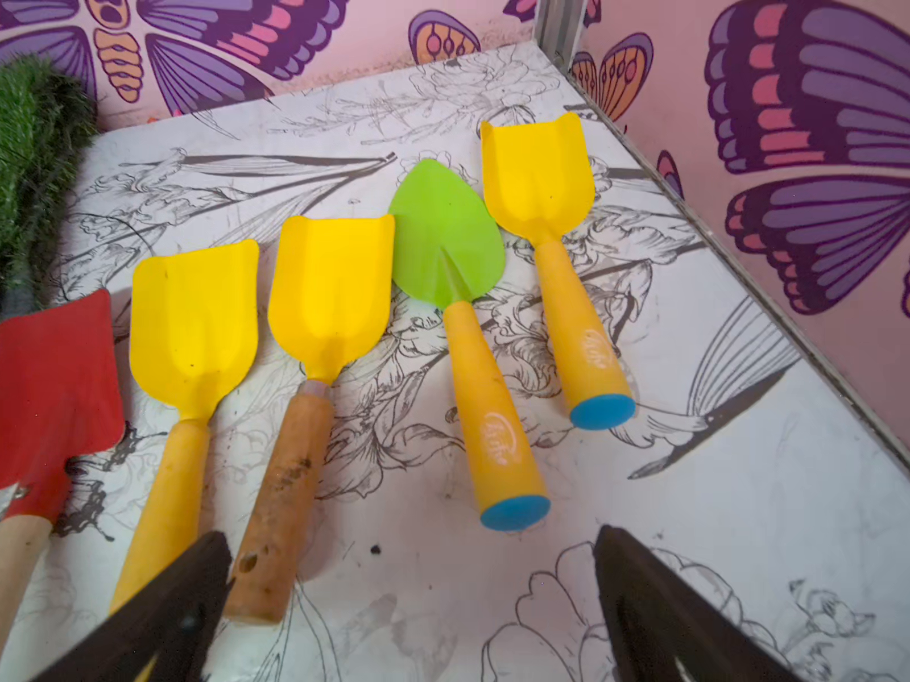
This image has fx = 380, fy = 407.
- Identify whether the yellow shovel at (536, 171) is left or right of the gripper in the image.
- right
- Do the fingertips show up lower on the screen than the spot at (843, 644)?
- no
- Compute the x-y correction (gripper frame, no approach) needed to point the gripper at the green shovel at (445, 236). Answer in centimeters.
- right by 1.8 centimeters; up by 3.3 centimeters
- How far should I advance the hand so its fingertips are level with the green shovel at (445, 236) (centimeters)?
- 17.6 centimeters
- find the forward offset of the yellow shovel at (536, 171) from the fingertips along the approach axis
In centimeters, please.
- 20.9 centimeters
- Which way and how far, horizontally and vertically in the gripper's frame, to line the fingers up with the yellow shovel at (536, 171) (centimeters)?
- right by 7.9 centimeters; up by 6.4 centimeters
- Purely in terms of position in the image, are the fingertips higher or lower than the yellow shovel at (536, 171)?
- lower
